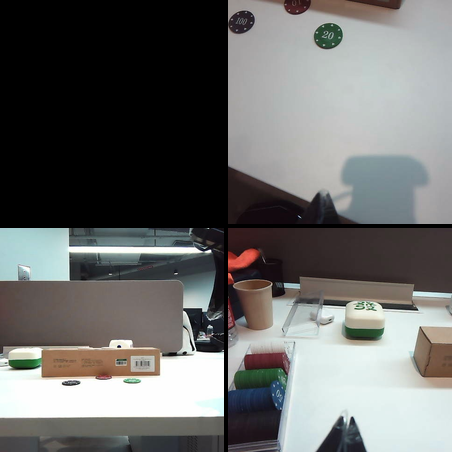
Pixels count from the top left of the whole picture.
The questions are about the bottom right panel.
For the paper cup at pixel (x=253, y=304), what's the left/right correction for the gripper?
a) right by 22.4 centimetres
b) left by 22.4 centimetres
b
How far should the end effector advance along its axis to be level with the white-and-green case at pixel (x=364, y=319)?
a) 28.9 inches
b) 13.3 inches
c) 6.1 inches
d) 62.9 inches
b
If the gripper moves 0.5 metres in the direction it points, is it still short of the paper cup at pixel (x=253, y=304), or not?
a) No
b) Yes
a
